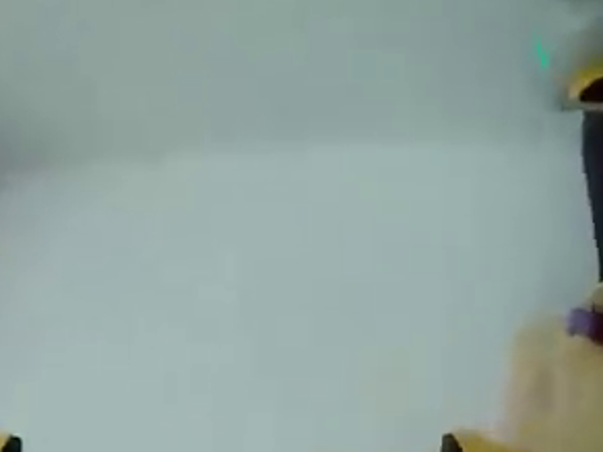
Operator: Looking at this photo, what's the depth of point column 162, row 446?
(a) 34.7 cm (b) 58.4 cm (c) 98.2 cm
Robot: b
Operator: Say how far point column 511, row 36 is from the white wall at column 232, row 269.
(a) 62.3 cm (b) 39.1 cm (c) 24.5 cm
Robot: a
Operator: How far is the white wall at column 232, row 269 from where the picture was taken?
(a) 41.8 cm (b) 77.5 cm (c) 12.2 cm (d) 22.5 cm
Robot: b
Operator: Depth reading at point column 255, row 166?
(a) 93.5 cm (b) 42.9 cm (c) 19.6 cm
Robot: a
